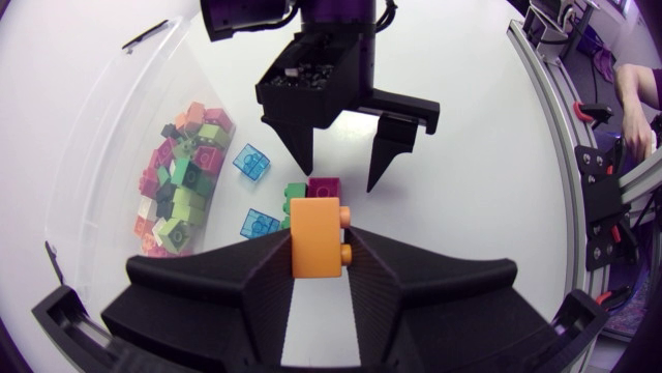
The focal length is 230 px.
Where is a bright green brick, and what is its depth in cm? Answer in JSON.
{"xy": [187, 198], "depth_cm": 23.3}
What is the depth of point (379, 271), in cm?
6.3
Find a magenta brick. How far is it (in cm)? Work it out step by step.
Pixel: (323, 185)
Endpoints: (308, 187), (339, 187)
Size in the image = 339 - 308 = 31 px
True size ~ 3.2 cm
Depth = focal length * true size / size in the image = 230 * 3.2 / 31 = 23.7 cm
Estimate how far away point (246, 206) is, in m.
0.271
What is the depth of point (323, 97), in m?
0.117
